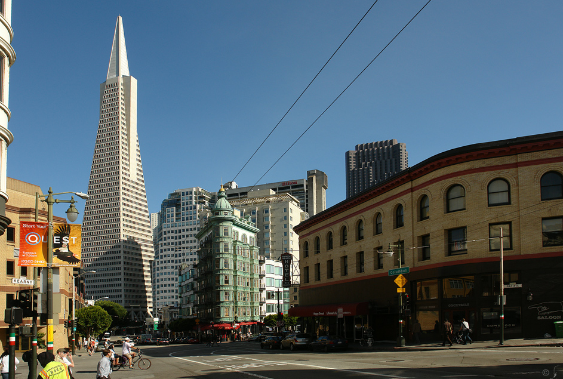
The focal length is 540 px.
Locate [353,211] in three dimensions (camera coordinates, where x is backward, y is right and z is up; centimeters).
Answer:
(-5155, 686, -210)

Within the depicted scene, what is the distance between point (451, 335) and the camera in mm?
36017

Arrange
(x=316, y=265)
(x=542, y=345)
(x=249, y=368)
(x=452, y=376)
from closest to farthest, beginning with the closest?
(x=452, y=376) < (x=249, y=368) < (x=542, y=345) < (x=316, y=265)

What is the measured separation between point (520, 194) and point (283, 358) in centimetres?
1863

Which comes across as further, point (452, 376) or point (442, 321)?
point (442, 321)

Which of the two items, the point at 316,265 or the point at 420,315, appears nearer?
the point at 420,315

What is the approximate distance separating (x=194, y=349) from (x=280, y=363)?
33.6 metres

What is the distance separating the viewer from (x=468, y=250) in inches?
1465

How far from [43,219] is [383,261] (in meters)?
35.5

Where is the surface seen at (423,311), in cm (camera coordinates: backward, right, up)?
(-4042, 1056, -905)

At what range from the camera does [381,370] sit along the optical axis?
20796 millimetres

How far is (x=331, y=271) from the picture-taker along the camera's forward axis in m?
56.1

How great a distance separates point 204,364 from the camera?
29136 millimetres

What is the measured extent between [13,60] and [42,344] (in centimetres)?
3163

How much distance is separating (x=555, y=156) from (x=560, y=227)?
4.50m

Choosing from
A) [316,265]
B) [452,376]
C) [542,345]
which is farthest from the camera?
[316,265]

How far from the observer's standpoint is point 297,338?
42898 mm

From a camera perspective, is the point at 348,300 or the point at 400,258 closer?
the point at 400,258

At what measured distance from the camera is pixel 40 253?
22.1m

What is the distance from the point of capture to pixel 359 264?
164 ft

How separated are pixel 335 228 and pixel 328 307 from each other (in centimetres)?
835

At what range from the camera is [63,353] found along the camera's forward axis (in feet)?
55.3

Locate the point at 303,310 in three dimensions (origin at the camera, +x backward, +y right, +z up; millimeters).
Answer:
(-56721, 2312, -12677)
